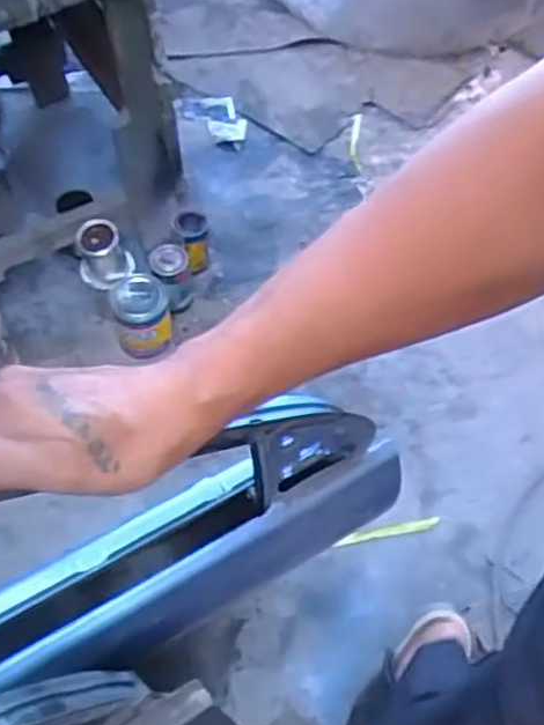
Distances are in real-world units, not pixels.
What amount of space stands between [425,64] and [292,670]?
4.641 ft

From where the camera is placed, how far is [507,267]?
1.179ft

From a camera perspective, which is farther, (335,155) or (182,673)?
(335,155)

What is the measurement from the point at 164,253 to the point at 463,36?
964 millimetres

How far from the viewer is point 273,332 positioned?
37.4 centimetres

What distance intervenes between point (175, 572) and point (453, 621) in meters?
0.554

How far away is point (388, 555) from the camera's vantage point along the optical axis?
128.7 centimetres

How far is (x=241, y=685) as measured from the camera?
118.7 centimetres

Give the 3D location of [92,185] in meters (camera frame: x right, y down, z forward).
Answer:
(-0.444, -0.436, 1.949)

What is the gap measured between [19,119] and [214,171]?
47.7 centimetres

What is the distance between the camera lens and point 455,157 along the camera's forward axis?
0.355 meters

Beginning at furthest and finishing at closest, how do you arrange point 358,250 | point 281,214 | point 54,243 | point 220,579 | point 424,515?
point 281,214 → point 54,243 → point 424,515 → point 220,579 → point 358,250

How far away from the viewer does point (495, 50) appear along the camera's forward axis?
188.8 centimetres

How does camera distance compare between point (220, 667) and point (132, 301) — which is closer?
point (220, 667)

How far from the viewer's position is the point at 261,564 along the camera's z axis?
71.6 cm

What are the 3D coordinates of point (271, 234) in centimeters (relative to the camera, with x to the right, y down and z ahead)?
(-0.2, -26.8, 165.8)

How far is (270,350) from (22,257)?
1192 mm

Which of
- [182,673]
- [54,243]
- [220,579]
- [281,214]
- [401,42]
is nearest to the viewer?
[220,579]

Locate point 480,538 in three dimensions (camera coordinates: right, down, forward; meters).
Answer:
(0.345, 0.291, 1.297)

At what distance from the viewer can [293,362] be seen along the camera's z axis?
0.377m

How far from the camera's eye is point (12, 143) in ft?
5.996

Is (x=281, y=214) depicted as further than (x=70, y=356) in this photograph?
Yes

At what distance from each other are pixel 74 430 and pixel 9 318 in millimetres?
1244
